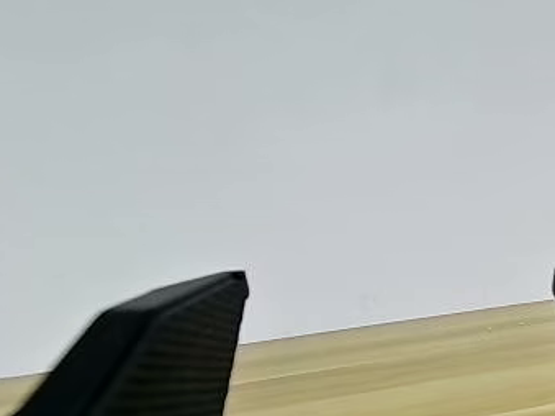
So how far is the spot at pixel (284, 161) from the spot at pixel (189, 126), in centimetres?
10.9 centimetres
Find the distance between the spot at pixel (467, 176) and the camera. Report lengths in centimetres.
58.7 centimetres
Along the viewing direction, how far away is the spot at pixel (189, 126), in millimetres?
584 millimetres
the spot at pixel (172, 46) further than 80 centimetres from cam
no
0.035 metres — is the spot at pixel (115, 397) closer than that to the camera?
no
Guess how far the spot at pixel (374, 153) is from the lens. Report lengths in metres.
0.586 metres
